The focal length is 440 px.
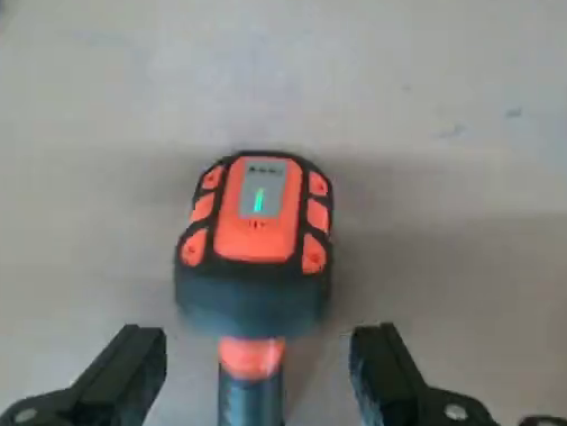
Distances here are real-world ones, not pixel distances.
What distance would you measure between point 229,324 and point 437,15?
196mm

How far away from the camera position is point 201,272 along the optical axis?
0.570 feet

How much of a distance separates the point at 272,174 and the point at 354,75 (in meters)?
0.080

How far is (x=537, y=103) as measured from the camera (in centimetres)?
24.3

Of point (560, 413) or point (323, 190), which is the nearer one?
point (323, 190)

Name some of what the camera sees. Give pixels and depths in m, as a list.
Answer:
- barcode scanner (254,248): 0.178 m

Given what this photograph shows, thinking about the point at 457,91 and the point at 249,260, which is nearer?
the point at 249,260

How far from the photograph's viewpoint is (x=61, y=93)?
246 mm

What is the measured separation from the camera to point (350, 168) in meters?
0.252

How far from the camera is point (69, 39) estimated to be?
0.240m

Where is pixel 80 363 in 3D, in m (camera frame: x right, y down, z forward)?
(-0.130, 0.096, 0.281)

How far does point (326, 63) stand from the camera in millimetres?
240

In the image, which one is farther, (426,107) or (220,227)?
(426,107)

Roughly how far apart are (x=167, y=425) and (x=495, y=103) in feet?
0.938

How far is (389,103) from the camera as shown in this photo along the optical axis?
24.4 cm

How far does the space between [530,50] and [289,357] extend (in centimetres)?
23.1

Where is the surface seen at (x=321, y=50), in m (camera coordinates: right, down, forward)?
(0.021, -0.091, 0.239)

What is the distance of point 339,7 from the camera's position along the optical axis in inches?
9.23
